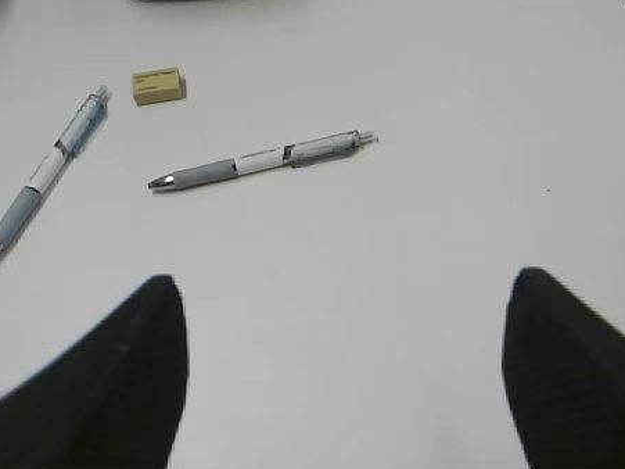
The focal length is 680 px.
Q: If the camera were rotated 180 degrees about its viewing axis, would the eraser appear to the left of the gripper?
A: no
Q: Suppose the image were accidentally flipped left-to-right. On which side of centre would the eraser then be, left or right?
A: right
